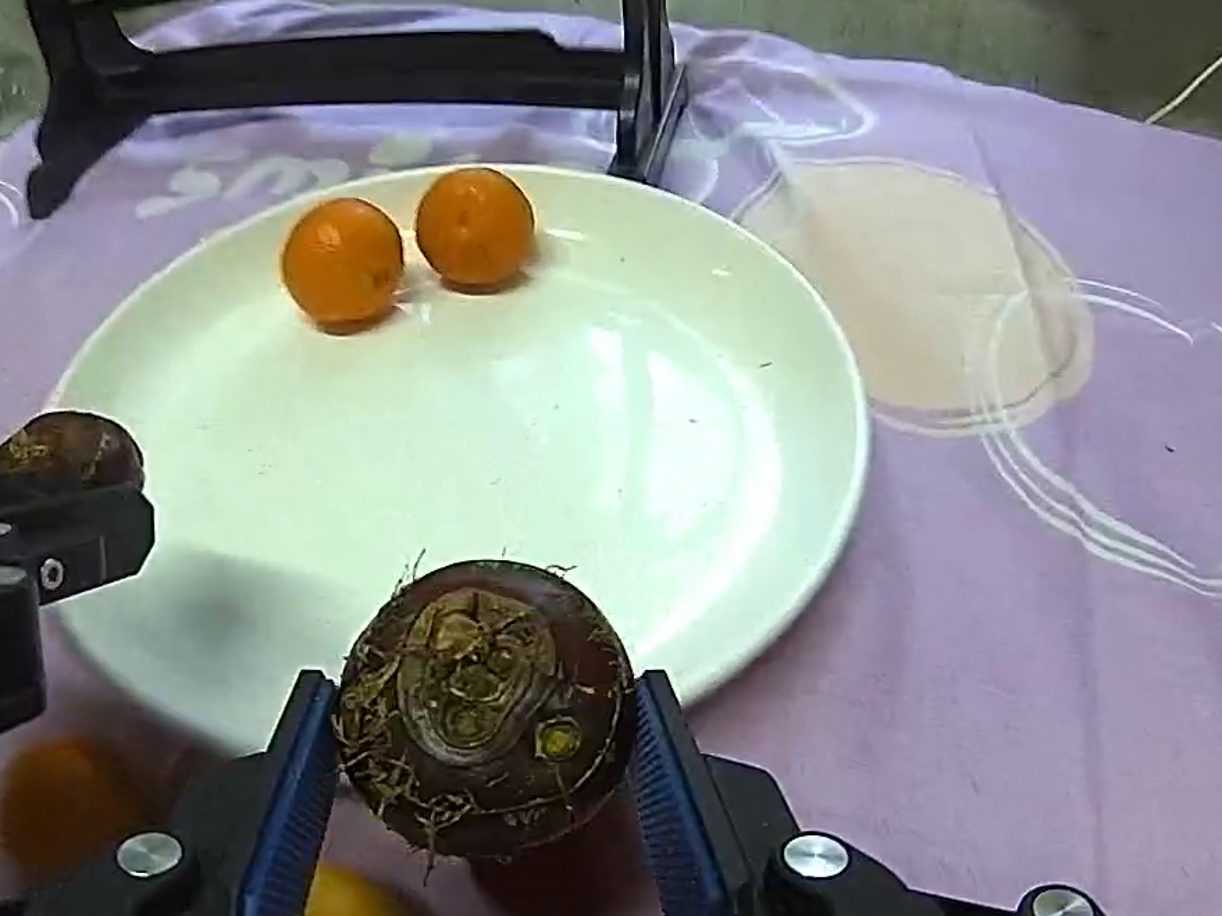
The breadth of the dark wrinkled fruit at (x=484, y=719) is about 3.9 cm.
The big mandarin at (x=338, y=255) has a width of 4.4 cm.
